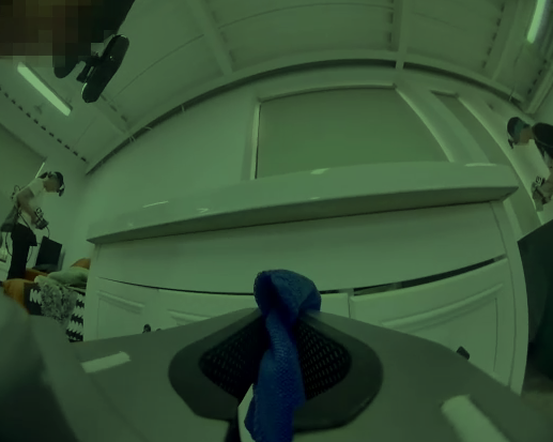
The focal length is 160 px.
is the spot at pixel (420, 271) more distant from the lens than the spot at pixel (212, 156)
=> No
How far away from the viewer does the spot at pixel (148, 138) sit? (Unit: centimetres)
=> Along the camera's viewing axis, the spot at pixel (148, 138) is 171.4 cm out.
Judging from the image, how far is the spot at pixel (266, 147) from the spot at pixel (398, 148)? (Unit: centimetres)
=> Between the spot at pixel (266, 147) and the spot at pixel (398, 148), the distance is 101.2 cm.
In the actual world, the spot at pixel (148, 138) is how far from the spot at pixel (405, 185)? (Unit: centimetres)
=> The distance separating the spot at pixel (148, 138) and the spot at pixel (405, 185) is roughly 266.4 cm.
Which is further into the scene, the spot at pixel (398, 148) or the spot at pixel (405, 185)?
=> For the spot at pixel (398, 148) versus the spot at pixel (405, 185), the deeper object is the spot at pixel (398, 148).
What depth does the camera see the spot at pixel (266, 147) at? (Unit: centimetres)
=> The range from the camera to the spot at pixel (266, 147) is 123.5 cm.
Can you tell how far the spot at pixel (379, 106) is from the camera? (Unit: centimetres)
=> Seen from the camera, the spot at pixel (379, 106) lies at a depth of 118.9 cm.
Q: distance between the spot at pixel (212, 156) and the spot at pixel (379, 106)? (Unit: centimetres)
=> The 3D distance between the spot at pixel (212, 156) and the spot at pixel (379, 106) comes to 156.5 cm.
